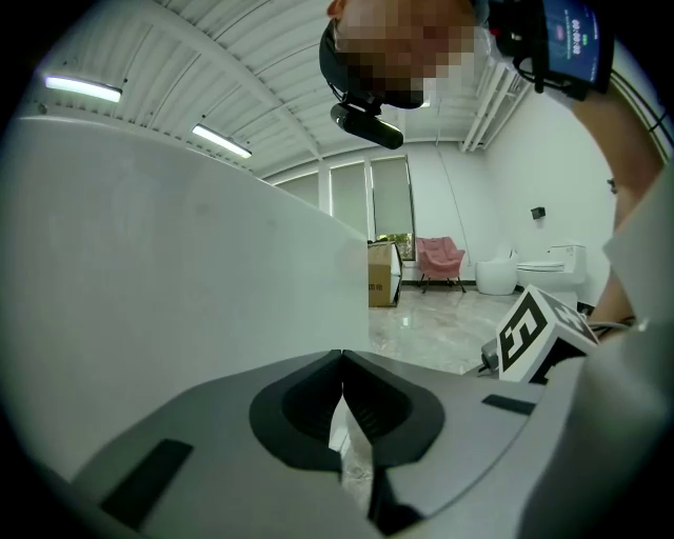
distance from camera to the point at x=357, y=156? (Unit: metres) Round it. 2.8 m
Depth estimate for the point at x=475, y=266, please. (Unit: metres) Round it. 1.8 m
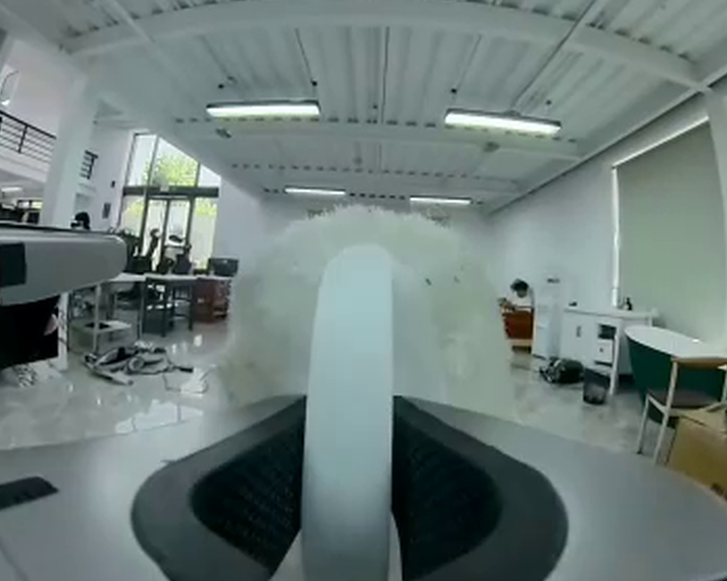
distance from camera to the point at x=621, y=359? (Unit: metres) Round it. 2.5 m
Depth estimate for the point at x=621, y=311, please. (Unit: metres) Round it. 2.5 m
